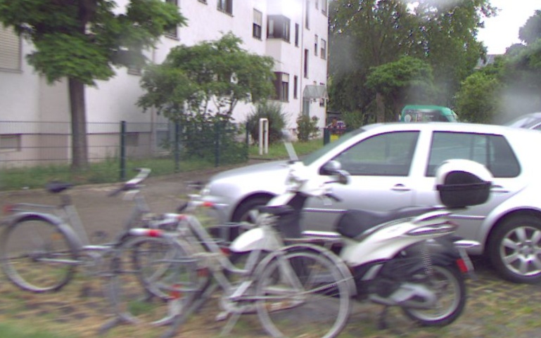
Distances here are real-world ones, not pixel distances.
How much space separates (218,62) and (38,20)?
7196 millimetres

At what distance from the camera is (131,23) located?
12.0 m

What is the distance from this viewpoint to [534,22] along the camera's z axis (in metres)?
25.1

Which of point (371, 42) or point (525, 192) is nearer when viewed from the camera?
point (525, 192)

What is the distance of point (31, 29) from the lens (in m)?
11.8

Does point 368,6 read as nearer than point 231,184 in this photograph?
No

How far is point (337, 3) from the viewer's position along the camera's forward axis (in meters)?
58.8

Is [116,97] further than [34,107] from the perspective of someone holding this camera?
Yes

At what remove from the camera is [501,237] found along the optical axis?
691 cm

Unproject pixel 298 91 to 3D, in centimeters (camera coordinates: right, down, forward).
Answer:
(144, -408, 3829)

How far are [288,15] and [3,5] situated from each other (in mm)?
25327

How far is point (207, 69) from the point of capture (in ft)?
64.4

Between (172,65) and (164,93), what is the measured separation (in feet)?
3.19

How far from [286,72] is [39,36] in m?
24.5

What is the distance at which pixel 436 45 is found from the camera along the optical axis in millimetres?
58876

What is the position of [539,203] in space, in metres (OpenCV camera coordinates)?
(2.46, 0.30, 6.74)

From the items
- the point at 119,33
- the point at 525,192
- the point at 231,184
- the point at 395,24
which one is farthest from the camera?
the point at 395,24

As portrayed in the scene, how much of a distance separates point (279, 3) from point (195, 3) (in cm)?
1190

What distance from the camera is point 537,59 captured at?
23.6m

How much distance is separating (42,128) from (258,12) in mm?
19061

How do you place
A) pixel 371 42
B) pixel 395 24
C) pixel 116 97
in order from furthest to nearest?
pixel 371 42 → pixel 395 24 → pixel 116 97

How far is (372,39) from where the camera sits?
61.5m

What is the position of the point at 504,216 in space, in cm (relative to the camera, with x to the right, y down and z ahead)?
(224, 43, 702)
